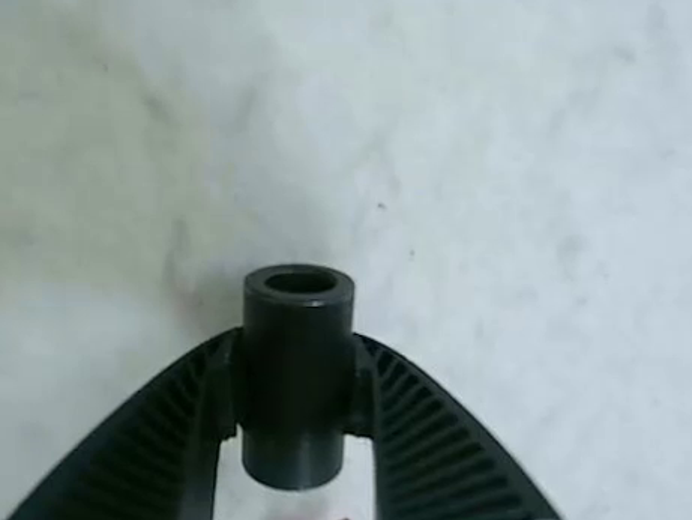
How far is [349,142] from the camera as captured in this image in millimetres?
129

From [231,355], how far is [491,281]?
55mm

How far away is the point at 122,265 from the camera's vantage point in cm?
13.4

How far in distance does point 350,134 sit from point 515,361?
0.059 m

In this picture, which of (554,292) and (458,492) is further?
(554,292)

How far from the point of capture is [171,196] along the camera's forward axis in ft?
0.429

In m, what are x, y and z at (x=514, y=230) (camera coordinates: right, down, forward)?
(0.033, -0.006, 0.136)

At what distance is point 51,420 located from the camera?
0.470ft

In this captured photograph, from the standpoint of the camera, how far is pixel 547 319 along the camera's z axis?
14.2cm

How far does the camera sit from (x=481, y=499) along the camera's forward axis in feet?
0.287

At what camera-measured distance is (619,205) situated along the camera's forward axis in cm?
13.6

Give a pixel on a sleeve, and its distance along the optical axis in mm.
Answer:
(297, 370), 114 mm

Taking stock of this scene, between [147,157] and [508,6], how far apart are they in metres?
0.072

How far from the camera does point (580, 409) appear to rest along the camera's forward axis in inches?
5.85

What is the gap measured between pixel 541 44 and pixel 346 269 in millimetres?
56

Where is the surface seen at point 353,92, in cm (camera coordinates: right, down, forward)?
(0.1, -3.1, 12.7)

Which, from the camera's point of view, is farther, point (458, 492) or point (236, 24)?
point (236, 24)
